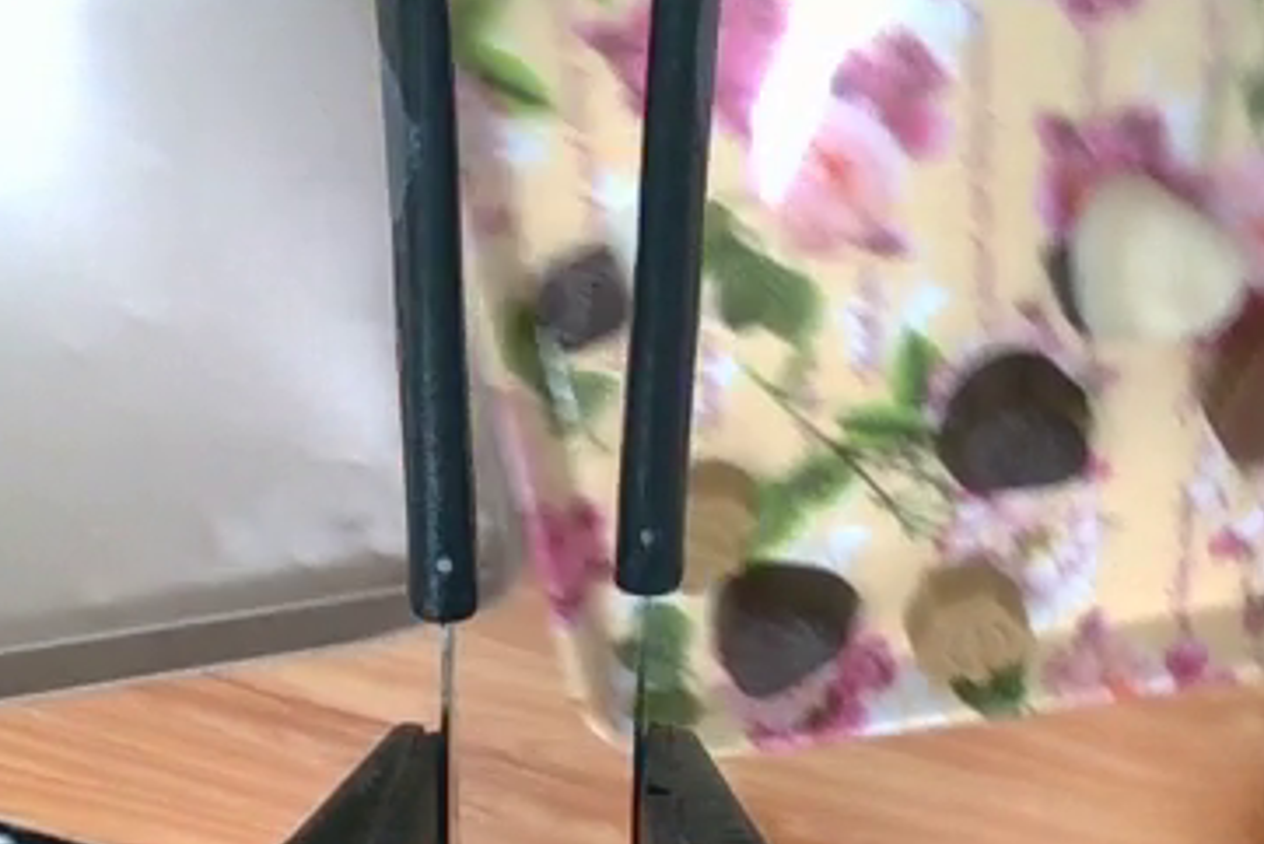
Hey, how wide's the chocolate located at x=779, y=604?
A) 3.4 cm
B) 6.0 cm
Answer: A)
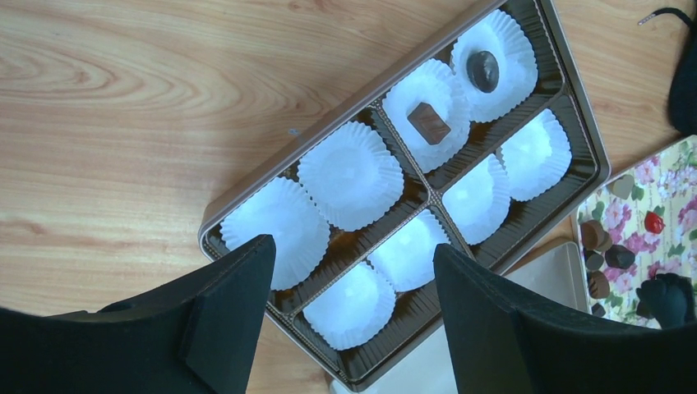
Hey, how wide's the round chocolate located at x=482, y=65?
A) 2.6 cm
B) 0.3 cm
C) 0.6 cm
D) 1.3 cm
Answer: A)
